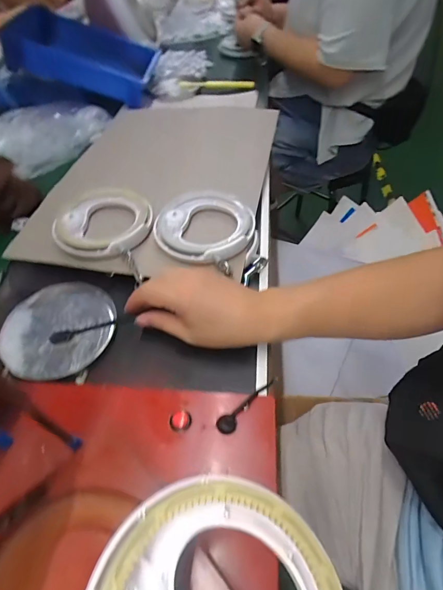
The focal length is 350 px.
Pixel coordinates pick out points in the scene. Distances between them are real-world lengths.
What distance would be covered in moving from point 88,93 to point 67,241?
1.625ft

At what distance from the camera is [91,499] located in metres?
0.243

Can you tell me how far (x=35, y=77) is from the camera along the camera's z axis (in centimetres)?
73.6

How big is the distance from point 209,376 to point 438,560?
28.4 centimetres

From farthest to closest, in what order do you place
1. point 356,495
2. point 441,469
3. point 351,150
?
point 351,150 > point 356,495 > point 441,469

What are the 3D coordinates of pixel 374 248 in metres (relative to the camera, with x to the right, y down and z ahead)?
(0.388, -0.118, 0.879)

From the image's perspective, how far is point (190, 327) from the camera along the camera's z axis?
0.350 m

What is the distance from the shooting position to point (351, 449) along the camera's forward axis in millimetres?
465

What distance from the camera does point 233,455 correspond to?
28.4cm

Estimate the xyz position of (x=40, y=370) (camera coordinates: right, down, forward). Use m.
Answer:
(-0.199, 0.083, 0.383)

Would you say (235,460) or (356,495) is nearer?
(235,460)

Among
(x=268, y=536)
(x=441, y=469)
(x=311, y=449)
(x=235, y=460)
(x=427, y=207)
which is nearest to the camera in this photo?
(x=268, y=536)

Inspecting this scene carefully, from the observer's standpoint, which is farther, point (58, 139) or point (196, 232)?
point (58, 139)

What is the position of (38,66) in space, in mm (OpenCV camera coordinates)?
(-377, -470, 713)

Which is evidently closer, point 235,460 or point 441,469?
point 235,460

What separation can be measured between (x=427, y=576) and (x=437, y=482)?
95 mm

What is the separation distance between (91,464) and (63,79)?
79.1 centimetres

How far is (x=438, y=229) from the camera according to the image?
808 mm

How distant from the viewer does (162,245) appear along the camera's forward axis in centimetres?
44.7

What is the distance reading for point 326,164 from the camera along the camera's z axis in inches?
39.72

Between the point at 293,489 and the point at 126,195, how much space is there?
0.489m

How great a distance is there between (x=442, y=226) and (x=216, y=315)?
2.337 ft

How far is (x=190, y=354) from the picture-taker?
40.5cm
